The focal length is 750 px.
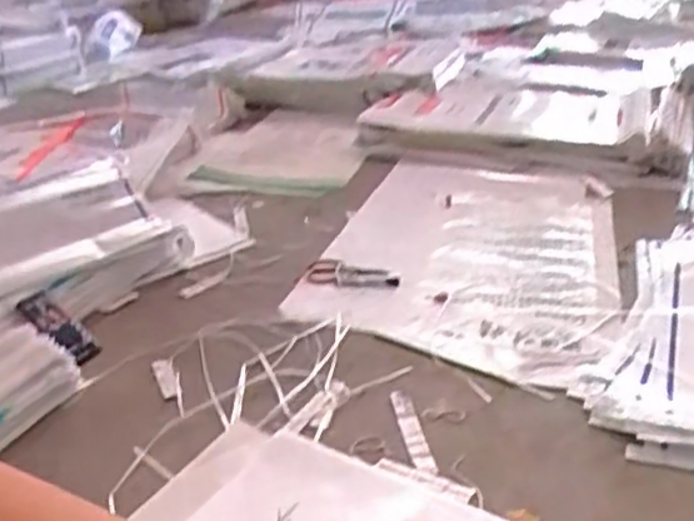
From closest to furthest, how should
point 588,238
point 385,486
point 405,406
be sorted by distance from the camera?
point 385,486 → point 405,406 → point 588,238

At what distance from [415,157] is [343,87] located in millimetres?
484

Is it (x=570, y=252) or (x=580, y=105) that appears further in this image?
(x=580, y=105)

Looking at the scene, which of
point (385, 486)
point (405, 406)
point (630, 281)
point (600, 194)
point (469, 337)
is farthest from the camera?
point (600, 194)

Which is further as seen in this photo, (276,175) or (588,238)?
(276,175)

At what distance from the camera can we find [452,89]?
2.605 meters

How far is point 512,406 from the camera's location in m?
1.273

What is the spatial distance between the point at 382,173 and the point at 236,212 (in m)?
0.466

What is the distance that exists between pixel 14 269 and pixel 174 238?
452mm

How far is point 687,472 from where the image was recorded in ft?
3.666

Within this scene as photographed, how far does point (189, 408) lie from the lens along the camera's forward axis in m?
1.331

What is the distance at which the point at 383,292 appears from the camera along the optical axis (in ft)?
5.465

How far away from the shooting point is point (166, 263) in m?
1.847

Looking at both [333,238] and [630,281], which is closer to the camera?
[630,281]

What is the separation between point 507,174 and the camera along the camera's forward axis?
86.98 inches

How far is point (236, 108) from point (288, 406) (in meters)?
1.769

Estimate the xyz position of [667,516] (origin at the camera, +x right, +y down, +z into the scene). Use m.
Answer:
(0.452, 0.361, 1.060)

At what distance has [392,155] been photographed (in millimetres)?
2343

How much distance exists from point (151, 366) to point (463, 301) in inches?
25.45

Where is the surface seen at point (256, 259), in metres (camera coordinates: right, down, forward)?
(-0.227, -0.002, 1.910)

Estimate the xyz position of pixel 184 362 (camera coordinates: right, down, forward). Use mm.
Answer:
(-329, 206, 1532)

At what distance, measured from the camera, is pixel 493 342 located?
146.2cm

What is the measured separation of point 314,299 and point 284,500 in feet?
1.881
